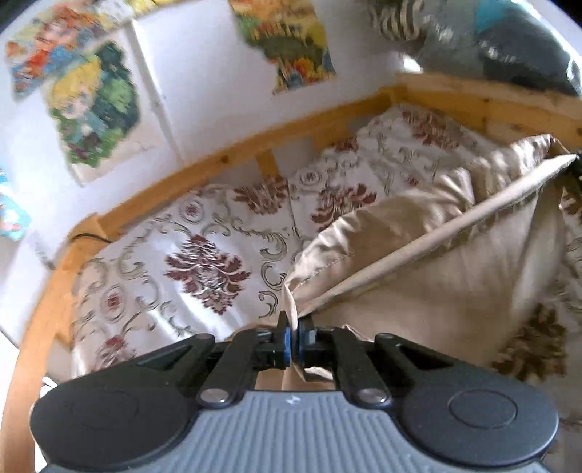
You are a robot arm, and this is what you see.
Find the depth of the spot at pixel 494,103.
The spot at pixel 494,103 sits about 19.6 in away.
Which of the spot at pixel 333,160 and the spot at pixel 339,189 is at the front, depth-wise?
The spot at pixel 339,189 is nearer.
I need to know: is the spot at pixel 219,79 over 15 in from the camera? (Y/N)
Y
